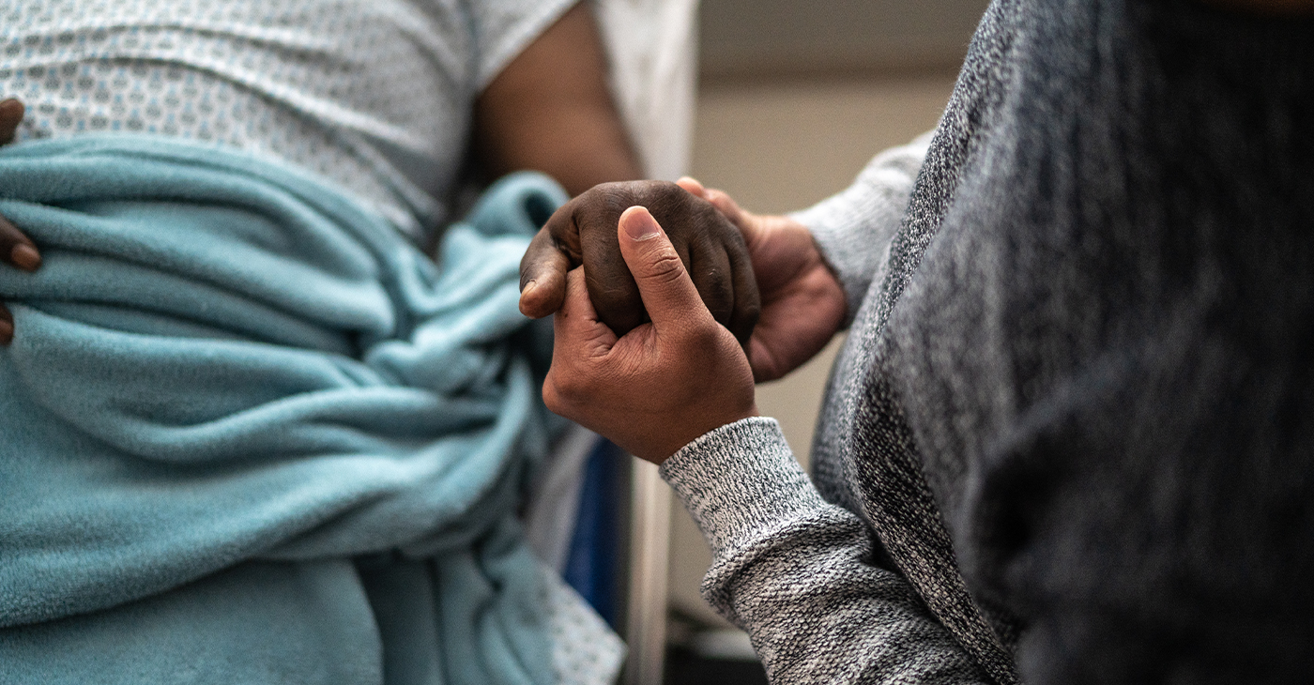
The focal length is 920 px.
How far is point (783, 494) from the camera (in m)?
0.48
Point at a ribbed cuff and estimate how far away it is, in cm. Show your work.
Position in the image: (740, 481)
Opposite edges: (663, 478), (811, 482)
Apparent span = √((811 − 663)² + (482 − 478)²) = 148 px
True span ≈ 7.8 cm
Distance = focal length × true span / apparent span = 920 × 7.8 / 148 = 48.5 cm
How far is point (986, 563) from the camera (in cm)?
36.7
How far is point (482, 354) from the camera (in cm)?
68.3
